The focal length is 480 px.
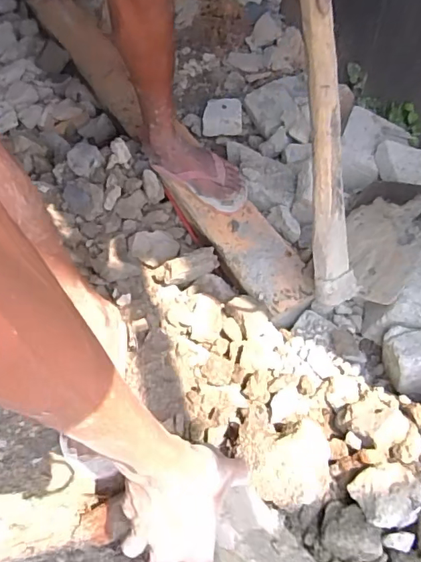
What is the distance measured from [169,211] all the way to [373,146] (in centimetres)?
43.4

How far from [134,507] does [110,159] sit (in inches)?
30.40

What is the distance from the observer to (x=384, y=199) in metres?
0.841

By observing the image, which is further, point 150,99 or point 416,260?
point 150,99

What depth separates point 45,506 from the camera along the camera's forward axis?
2.005 ft

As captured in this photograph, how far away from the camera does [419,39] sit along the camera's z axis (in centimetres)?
92.2

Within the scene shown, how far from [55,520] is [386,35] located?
108.3 cm

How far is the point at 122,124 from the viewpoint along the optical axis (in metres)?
1.133

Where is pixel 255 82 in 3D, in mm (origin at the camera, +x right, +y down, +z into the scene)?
(121, -538, 1293)

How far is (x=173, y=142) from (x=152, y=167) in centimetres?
9.9

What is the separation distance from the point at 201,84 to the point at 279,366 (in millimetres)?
910

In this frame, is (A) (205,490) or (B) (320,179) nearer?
(A) (205,490)

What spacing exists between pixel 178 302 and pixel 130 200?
0.252 m

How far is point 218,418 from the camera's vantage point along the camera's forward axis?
61.9 cm

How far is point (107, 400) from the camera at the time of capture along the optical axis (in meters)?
0.297

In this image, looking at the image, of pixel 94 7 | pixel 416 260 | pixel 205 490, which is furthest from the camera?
pixel 94 7

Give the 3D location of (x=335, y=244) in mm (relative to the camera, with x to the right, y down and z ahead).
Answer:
(183, -53, 703)

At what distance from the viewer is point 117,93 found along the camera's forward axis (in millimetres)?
1197

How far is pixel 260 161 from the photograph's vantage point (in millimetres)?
1034

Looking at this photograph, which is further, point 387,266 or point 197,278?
point 197,278

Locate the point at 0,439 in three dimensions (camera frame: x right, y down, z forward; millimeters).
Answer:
(-290, 219, 663)

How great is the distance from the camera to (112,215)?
0.967 metres

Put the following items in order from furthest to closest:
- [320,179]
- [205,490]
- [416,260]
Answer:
[416,260], [320,179], [205,490]
